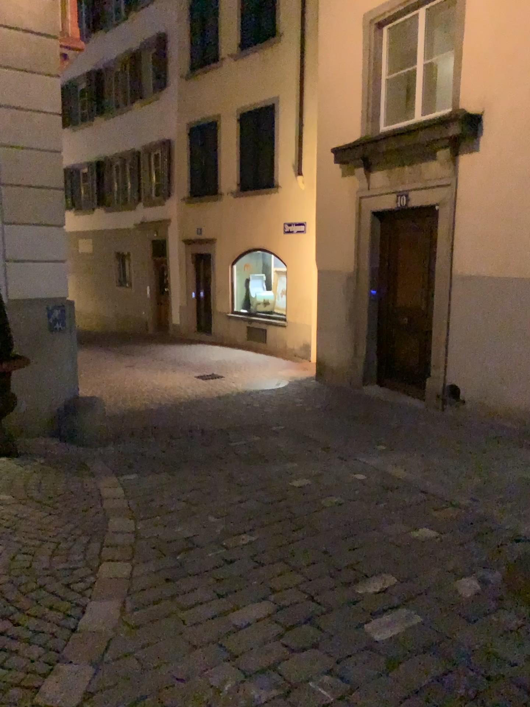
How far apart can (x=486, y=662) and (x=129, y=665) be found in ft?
4.28

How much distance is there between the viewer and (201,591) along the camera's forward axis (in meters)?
2.69

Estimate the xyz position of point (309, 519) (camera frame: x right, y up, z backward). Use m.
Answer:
(0.27, -1.05, -3.55)

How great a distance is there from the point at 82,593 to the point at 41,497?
131 centimetres

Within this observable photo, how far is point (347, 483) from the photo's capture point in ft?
13.8

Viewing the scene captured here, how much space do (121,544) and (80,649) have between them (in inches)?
37.6

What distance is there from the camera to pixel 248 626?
2.39 m

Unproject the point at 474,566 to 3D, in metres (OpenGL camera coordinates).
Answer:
(1.05, -1.10, -2.93)

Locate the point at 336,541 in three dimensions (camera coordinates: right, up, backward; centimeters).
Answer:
(40, -107, -322)

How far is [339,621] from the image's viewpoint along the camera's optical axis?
2418 mm

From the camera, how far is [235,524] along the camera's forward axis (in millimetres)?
3477

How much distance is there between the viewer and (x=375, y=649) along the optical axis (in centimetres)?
223

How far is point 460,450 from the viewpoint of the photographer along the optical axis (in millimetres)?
4949

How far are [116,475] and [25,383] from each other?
1.15 m

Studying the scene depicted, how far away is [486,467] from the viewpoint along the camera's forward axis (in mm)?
4527

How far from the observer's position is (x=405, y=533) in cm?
333
